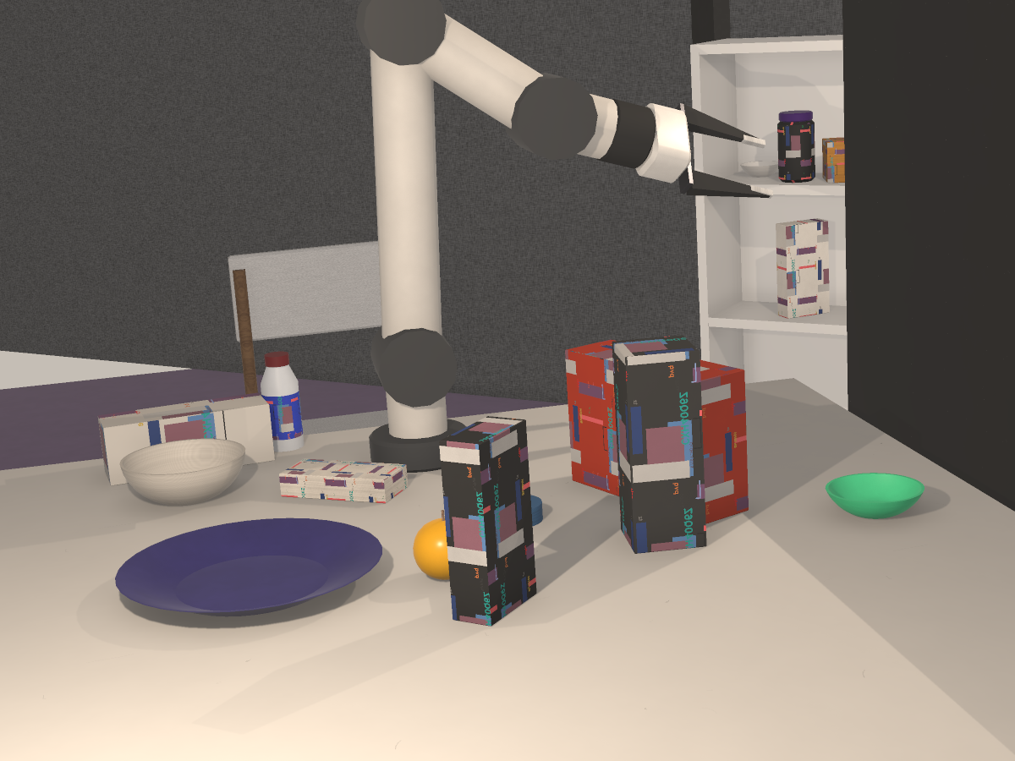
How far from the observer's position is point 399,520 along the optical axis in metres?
1.76

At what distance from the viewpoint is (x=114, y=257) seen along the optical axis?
21.083ft

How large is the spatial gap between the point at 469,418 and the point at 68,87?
465.7cm

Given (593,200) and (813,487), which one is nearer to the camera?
(813,487)

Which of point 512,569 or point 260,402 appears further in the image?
point 260,402

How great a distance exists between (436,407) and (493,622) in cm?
51.5

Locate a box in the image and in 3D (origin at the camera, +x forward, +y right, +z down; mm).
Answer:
(343, 480), at (1831, -182, 111)

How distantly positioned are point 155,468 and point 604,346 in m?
0.55

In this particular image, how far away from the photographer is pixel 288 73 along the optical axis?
5.77 m

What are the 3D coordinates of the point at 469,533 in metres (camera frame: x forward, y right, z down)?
(1.448, -0.034, 0.134)

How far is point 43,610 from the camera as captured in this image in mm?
1570

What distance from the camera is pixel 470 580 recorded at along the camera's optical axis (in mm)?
1459

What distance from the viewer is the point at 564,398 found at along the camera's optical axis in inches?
216.38

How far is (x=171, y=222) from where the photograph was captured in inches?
245.16

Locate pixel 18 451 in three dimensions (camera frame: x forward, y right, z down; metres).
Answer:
(5.357, -1.589, 0.229)

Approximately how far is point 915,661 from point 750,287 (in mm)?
1902

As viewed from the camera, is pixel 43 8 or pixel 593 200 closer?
pixel 593 200

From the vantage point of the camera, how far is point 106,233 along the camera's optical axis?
21.060 feet
